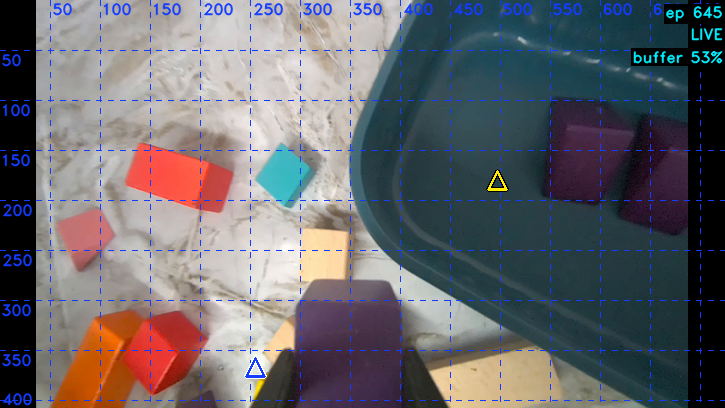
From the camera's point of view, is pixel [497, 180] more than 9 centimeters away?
yes
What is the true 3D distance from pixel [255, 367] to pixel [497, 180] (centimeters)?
around 18.9 centimeters
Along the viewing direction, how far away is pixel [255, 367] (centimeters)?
around 21.0 centimeters
